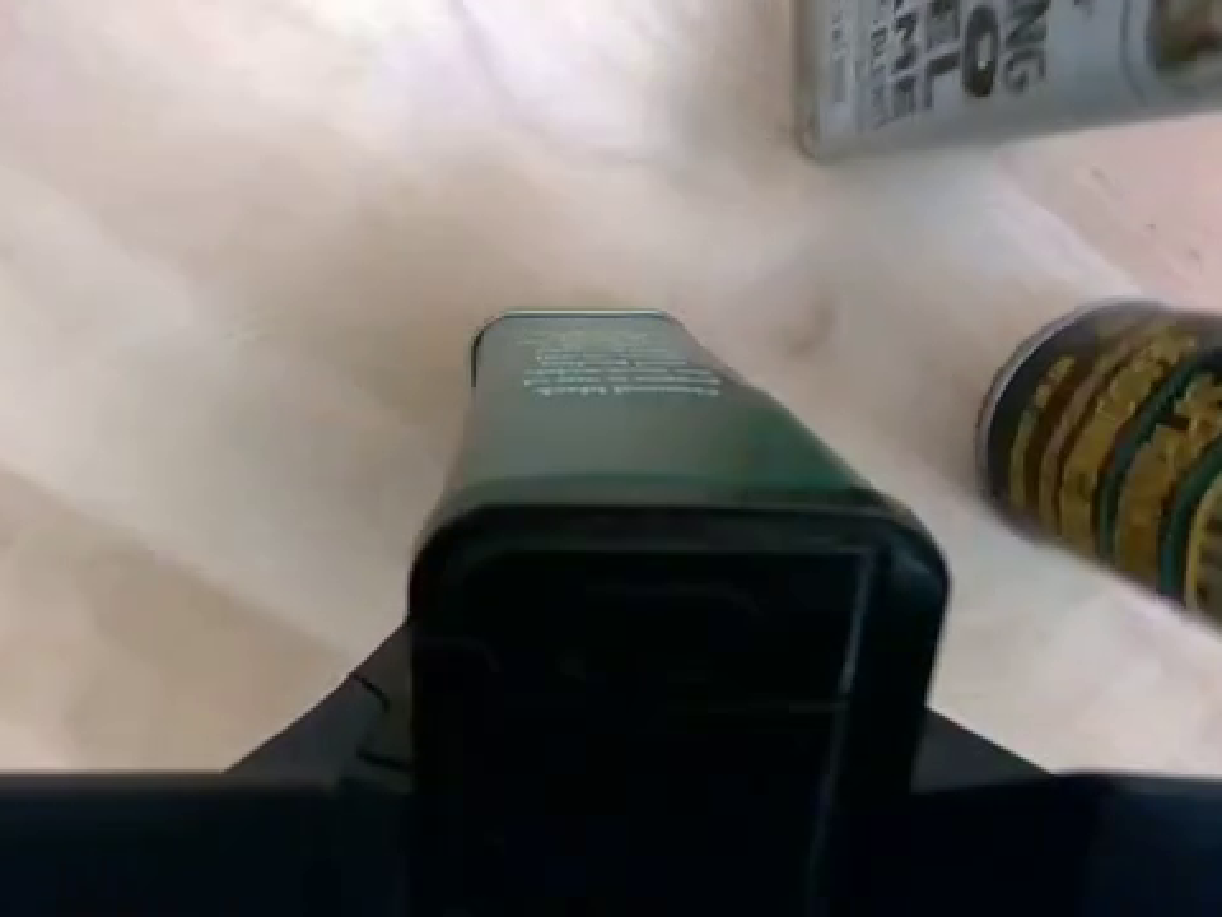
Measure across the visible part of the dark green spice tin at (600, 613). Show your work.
Real size ≈ 3.6 cm
Opposite edges: (411, 613), (940, 613)
Size in the image = 940 − 411 = 529 px
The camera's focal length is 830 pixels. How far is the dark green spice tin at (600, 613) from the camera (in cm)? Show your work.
Distance = focal length × real size / size in the image = 830 × 3.6 / 529 = 5.6 cm
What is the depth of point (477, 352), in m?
0.134
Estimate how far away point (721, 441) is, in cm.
6.8
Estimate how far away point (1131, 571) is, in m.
0.126
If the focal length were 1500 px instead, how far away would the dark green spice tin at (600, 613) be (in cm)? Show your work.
Distance = focal length × real size / size in the image = 1500 × 3.6 / 529 = 10.2 cm
